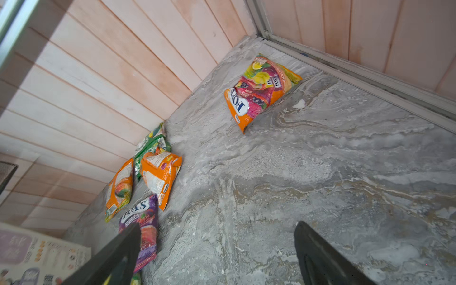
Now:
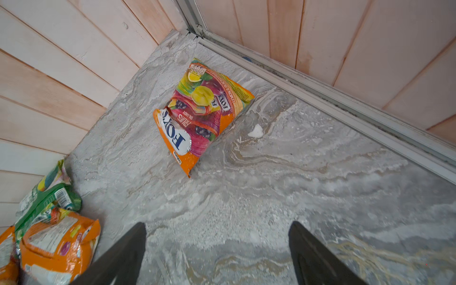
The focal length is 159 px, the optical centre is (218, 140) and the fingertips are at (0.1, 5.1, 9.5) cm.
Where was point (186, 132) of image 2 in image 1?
[246, 100]
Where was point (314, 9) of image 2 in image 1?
[359, 9]
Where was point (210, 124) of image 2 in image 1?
[264, 96]
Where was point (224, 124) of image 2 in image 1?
[274, 97]
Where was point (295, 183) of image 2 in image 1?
[325, 140]
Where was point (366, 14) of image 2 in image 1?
[399, 8]
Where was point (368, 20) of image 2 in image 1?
[401, 12]
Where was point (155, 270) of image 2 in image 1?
[213, 189]
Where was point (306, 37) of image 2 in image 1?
[355, 31]
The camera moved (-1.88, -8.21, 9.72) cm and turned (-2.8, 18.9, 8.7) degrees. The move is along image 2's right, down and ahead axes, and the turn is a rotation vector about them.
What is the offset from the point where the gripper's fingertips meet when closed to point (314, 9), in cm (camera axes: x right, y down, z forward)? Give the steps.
Match in image 1: (359, 9)
Lens distortion: small
Without the rotation = (359, 9) rotated by (2.8, -18.9, -8.7) degrees = (271, 7)
Parallax in x = 271 - 314 = -43 px
Pixels from centre = 271 - 218 = 53 px
Depth = (focal length × move right - pixels from centre × move ahead) / parallax = (159 × (-1.88) - 53 × 9.72) / (-43) = (-298.92 - 515.16) / (-43) = -814.08 / (-43) = 18.9 cm
Right of the camera ≈ 11.5 cm
Down from the camera ≈ -14.5 cm
From the fingertips = (right, down, depth) - fingertips = (11.5, -14.5, 18.9) - (0.1, 5.1, 9.5) = (11.4, -19.6, 9.4) cm
Would closing now pinch that exact spot? no
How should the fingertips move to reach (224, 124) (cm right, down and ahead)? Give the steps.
Match in image 1: (274, 97)
Lens distortion: small, but non-square pixels can throw off triangulation
Estimated depth ≈ 23.8 cm
Right of the camera = (x - centre x) × depth / focal length = (224 - 218) × 23.8 / 159 = 0.9 cm
Down from the camera = (y - centre y) × depth / focal length = (124 - 140) × 23.8 / 159 = -2.4 cm
From the fingertips = (right, down, depth) - fingertips = (0.9, -2.4, 23.8) - (0.1, 5.1, 9.5) = (0.8, -7.5, 14.3) cm
Would closing now pinch that exact spot? no
